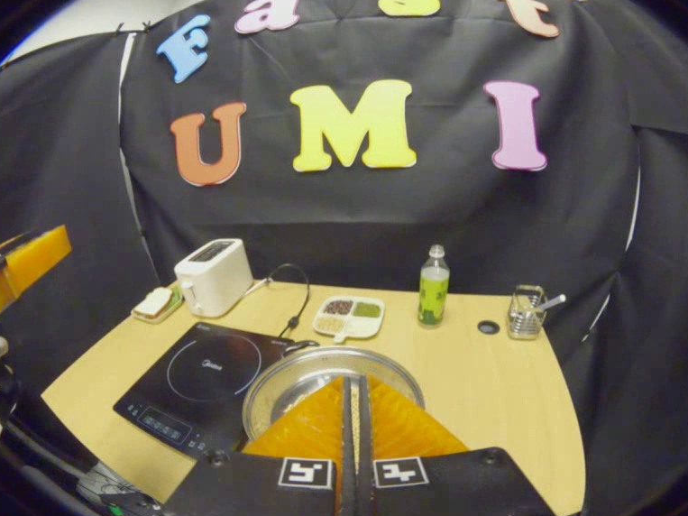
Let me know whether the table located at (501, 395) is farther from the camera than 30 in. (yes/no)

no

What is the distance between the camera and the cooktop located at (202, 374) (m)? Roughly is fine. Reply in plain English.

The cooktop located at (202, 374) lies at roughly 0.44 m from the camera.

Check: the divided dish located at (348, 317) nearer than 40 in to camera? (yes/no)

yes

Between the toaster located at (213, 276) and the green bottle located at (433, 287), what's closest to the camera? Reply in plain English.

Of the toaster located at (213, 276) and the green bottle located at (433, 287), the shallower in depth is the green bottle.

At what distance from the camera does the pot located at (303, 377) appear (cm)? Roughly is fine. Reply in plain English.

In camera coordinates, the pot located at (303, 377) has a depth of 45 cm.

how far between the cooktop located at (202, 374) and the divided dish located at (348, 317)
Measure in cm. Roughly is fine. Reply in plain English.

From the cooktop located at (202, 374) to the divided dish located at (348, 317) it is 37 cm.

